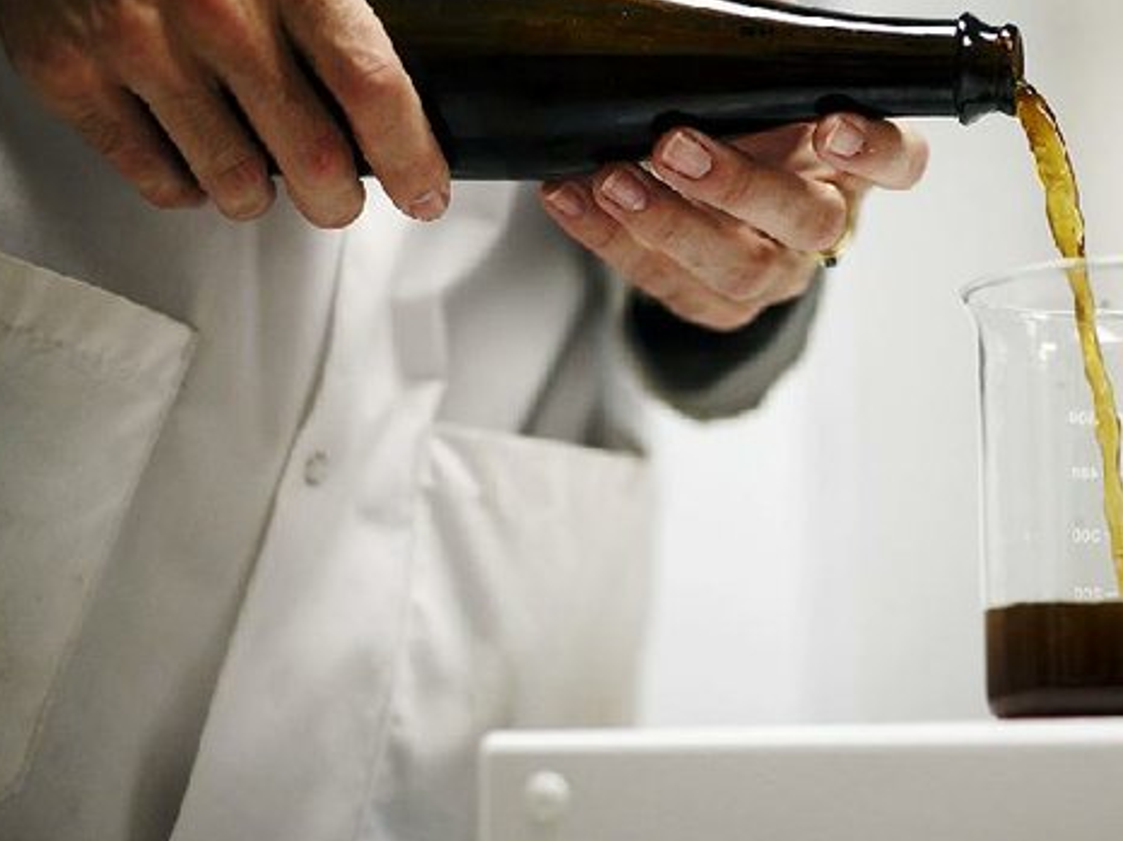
**Question:** Please tell me the depth of the brown glass bottle seen at (647, 54) as seen from the camera.
**Answer:** 0.703 m

